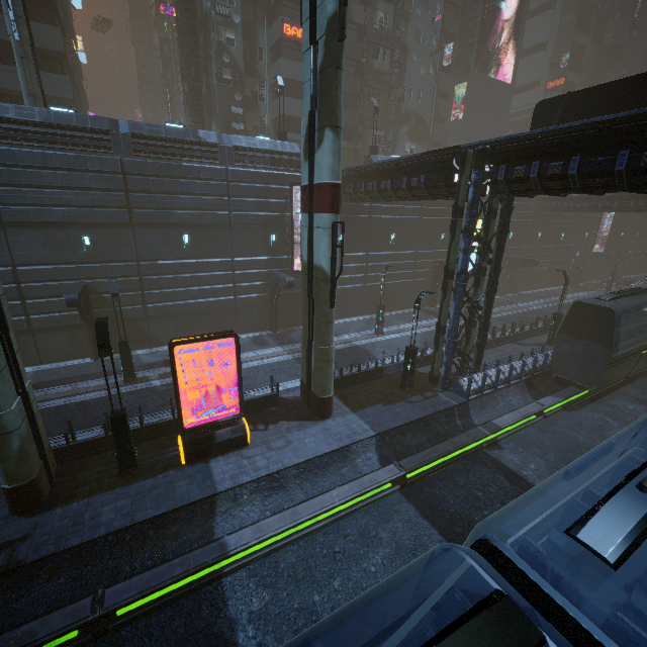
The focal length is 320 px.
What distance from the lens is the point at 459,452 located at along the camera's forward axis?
1451 centimetres

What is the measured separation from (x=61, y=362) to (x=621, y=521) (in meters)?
25.7

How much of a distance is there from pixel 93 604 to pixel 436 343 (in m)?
16.6

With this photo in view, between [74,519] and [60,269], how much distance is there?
14780 mm

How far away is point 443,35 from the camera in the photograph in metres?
42.6

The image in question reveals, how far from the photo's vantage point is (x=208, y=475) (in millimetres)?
11758

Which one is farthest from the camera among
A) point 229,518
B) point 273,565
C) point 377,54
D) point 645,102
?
point 377,54

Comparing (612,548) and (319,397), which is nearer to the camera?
(612,548)

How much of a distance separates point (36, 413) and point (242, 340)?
46.0 ft

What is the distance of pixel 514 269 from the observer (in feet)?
126

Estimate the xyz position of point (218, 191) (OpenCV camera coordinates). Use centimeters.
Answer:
(-699, -882, 2162)

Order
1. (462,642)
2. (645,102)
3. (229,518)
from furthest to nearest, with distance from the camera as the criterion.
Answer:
(645,102) > (229,518) > (462,642)

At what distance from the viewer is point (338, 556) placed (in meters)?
10.2

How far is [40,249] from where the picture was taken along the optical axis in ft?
59.8

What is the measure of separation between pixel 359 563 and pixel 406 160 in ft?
62.0

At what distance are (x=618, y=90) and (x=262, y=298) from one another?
22.5 m

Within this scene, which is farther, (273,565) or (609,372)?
(609,372)

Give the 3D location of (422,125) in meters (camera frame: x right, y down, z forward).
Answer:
(13.01, -26.08, 42.69)

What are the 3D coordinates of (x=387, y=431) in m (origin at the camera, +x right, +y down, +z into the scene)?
(2.89, 4.85, 14.56)

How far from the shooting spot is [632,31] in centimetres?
6291

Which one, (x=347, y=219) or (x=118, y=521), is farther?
(x=347, y=219)

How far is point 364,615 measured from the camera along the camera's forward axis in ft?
28.5

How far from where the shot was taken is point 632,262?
5725cm
